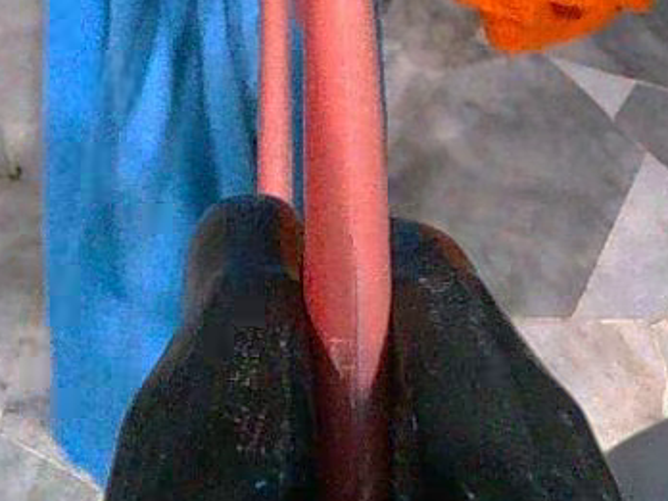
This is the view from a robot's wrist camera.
The spot at 513,331 and the spot at 555,139: distance in millimetres? Format: JSON
Answer: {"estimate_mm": 1088}
hey which is further back, the spot at 461,279 or the spot at 578,96
Format: JSON
Answer: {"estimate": "spot at 578,96"}
What's the depth to the spot at 513,331 in millimetres? Format: JSON
Answer: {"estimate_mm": 70}
distance camera the spot at 317,319
Measure in millimetres. Format: JSON
Answer: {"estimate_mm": 70}
does the spot at 452,331 exceed 30mm in distance from the camera
Format: JSON
Answer: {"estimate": true}
